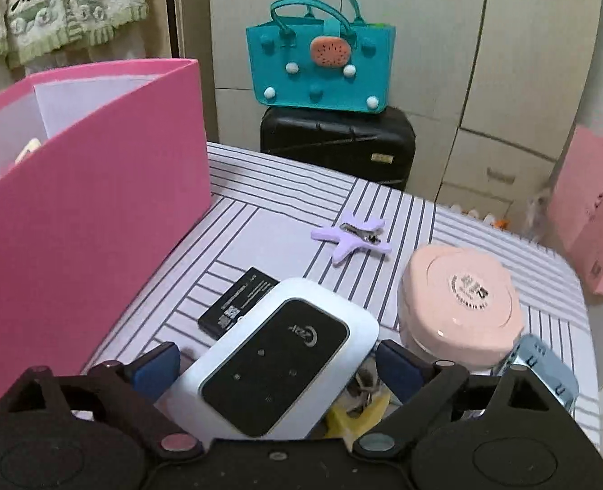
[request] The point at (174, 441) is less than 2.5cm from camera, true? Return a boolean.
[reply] False
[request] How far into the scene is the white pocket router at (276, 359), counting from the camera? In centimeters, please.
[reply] 14.1cm
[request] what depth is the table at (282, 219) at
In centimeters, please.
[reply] 24.1cm
